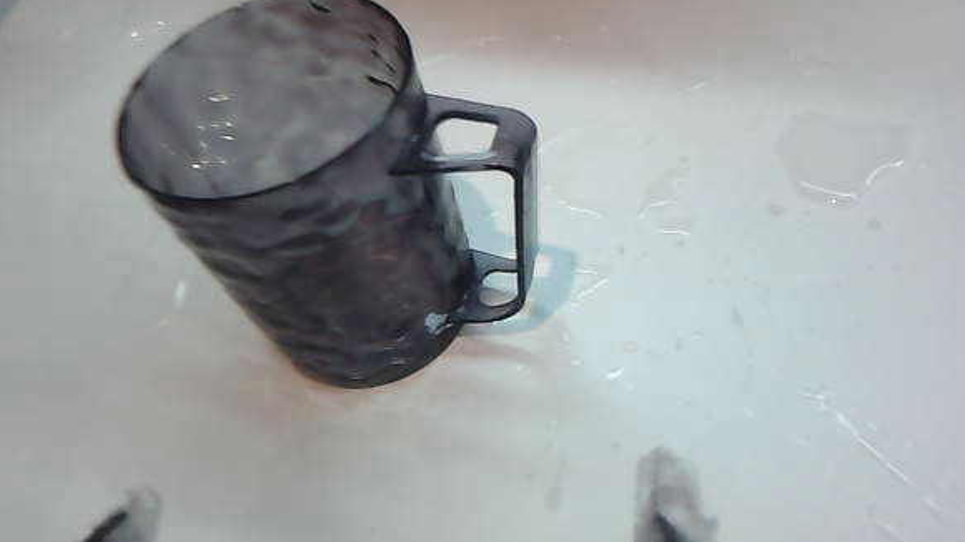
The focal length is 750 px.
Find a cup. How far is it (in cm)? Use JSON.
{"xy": [293, 218], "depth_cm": 17.3}
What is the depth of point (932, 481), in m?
0.191
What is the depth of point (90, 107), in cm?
36.8
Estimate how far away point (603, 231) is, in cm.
26.0
